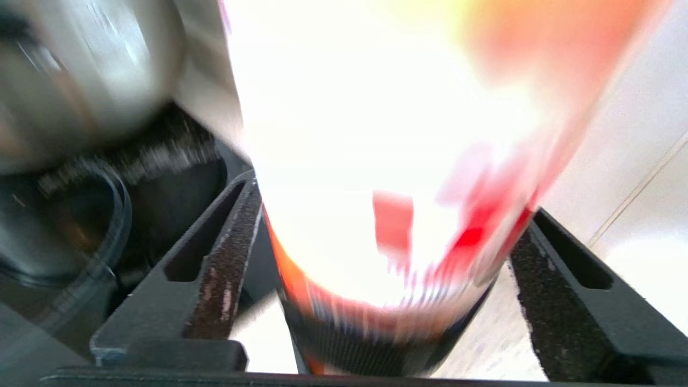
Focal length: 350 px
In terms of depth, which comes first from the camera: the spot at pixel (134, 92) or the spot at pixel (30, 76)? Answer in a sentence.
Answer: Comparing the spot at pixel (134, 92) and the spot at pixel (30, 76), the smaller distance from the camera belongs to the spot at pixel (30, 76).
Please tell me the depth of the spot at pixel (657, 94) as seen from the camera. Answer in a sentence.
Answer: The distance from the camera to the spot at pixel (657, 94) is 0.152 meters.
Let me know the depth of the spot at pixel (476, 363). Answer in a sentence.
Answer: The distance between the lens and the spot at pixel (476, 363) is 0.173 meters.
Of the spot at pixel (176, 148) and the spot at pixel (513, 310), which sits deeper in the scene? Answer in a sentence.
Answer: Comparing the spot at pixel (513, 310) and the spot at pixel (176, 148), the more distant object is the spot at pixel (176, 148).
